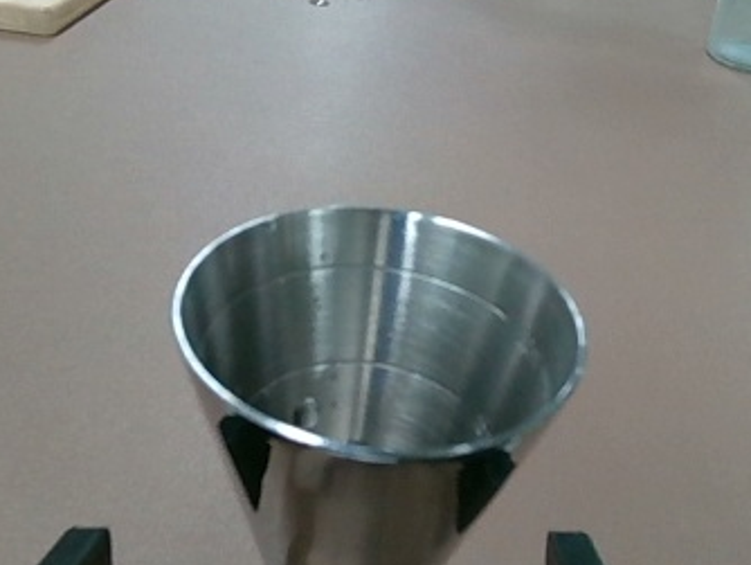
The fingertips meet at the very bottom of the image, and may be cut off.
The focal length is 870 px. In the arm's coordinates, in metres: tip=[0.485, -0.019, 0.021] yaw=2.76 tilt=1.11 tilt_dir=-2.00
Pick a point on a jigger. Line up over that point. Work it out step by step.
Jigger: pixel (381, 354)
Going straight down, the gripper lands at: (331, 557)
Gap right in the image: about 0.004 m
Gap up in the image: about -0.011 m (measured parallel to the ground, though from here the point appears above the landing spot)
Image right, in the arm's axes = (cos(yaw), sin(yaw)) = (cos(2.76), sin(2.76)) = (-0.928, 0.372)
Image up, in the arm's axes = (-sin(yaw), cos(yaw)) = (-0.372, -0.928)
Move = gap right * image right + gap up * image up = 0.004 * (-0.928, 0.372) + (-0.011) * (-0.372, -0.928) = (0.000, 0.012) m
Target = tip + move = (0.485, -0.019) + (0.000, 0.012) = (0.485, -0.007) m
Distance to move = sqrt(0.000^2 + 0.012^2) = 0.012 m
Lined up before the move (within 0.02 m)? 0.012 < 0.02, so yes
